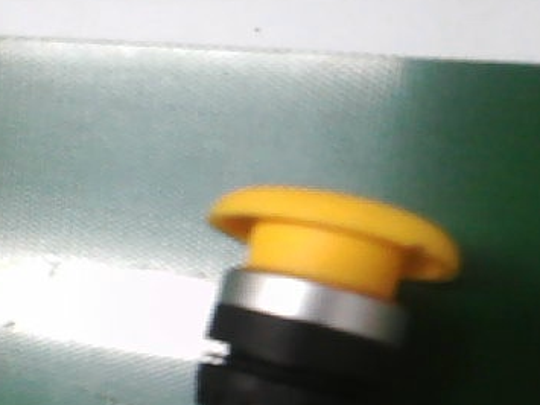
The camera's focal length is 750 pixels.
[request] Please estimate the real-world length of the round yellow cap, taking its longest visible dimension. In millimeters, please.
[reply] roughly 36 millimeters
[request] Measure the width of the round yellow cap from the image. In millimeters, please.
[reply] roughly 12 millimeters
